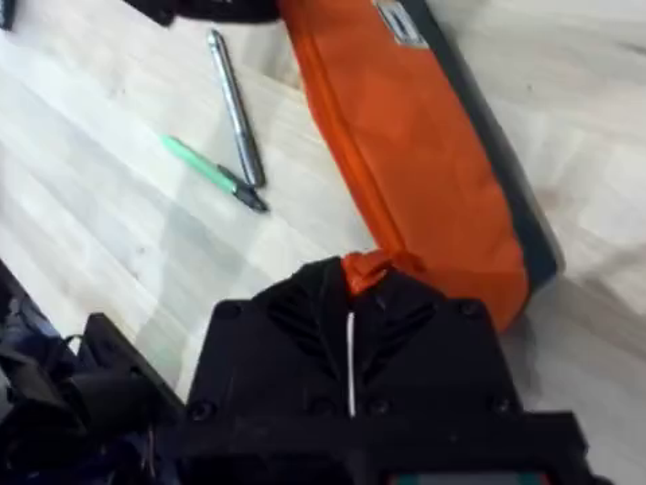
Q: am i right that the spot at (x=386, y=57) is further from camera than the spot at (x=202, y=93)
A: no
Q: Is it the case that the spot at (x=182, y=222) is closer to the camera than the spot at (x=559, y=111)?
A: no
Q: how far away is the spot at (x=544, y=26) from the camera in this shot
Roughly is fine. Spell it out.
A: twenty-seven centimetres
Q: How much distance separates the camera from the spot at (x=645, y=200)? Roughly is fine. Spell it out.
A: twenty-four centimetres
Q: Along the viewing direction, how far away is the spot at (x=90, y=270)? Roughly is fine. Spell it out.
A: fifty-four centimetres
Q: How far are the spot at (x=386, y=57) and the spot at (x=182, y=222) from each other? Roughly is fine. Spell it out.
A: twenty-seven centimetres
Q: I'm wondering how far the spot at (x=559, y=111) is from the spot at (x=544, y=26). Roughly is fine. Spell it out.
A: five centimetres
